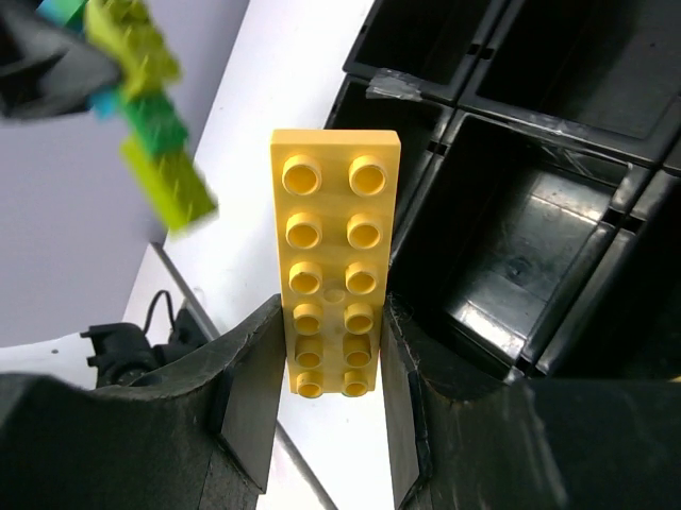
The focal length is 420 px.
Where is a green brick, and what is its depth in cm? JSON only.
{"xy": [162, 133], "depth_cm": 24.8}
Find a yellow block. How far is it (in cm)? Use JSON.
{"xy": [334, 177], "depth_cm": 10.6}
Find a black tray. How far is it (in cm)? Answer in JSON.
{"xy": [585, 71], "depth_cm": 28.9}
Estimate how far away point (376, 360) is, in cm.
14.2
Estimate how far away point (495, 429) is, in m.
0.04
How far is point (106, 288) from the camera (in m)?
0.79
